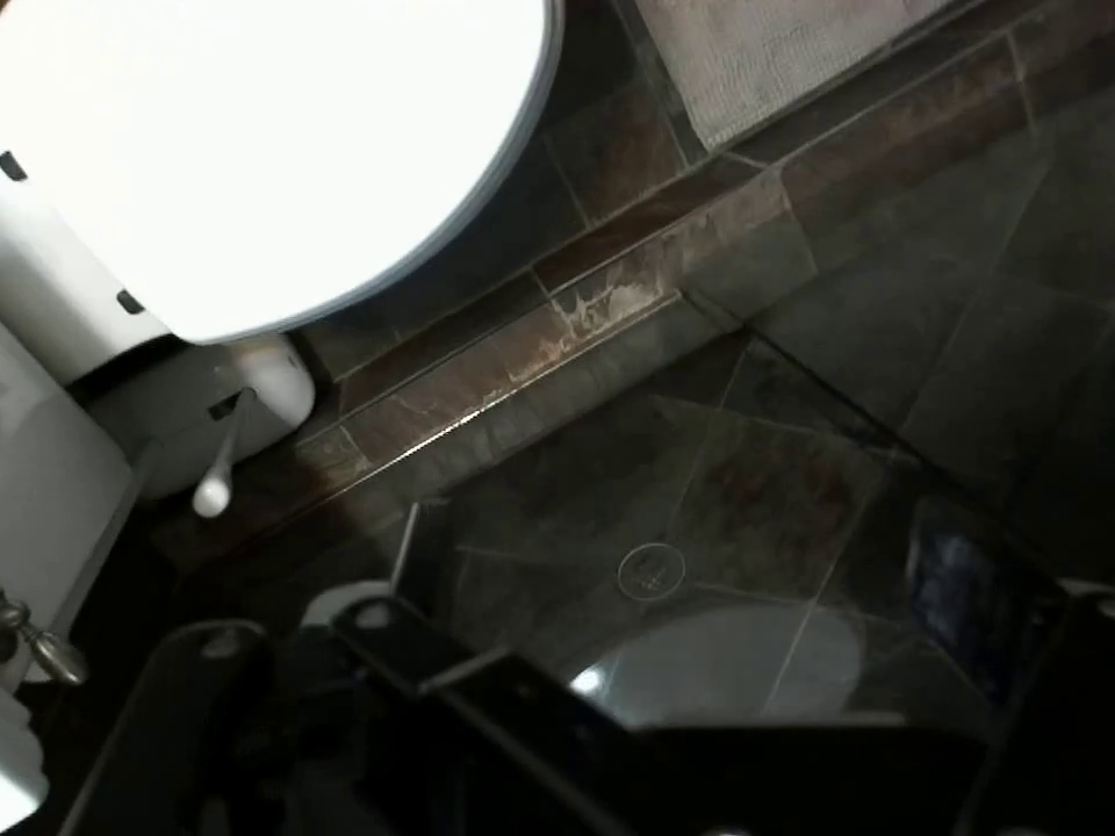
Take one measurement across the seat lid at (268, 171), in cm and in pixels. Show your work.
Real size ≈ 38.2 cm
Edges: (27, 171), (502, 171)
Size in the image = 502 - 27 = 475 px
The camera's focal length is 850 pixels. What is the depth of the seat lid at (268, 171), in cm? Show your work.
Depth = focal length * real size / size in the image = 850 * 38.2 / 475 = 68.4 cm
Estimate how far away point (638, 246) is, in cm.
104.8
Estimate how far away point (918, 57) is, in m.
1.093
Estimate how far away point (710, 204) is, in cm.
104.6
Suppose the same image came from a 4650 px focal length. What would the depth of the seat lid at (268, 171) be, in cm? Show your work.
Depth = focal length * real size / size in the image = 4650 * 38.2 / 475 = 374.0 cm
